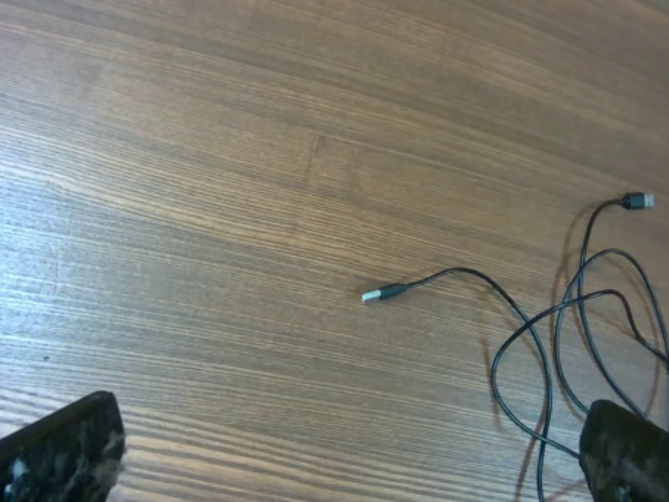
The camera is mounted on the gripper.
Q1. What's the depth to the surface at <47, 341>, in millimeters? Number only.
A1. 301

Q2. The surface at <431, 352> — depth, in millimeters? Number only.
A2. 353

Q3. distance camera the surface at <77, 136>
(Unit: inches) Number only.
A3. 13.4

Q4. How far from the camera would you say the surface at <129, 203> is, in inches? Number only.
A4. 13.2

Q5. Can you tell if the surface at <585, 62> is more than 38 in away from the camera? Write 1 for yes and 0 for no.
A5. 0

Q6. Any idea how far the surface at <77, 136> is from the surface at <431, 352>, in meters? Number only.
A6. 0.295

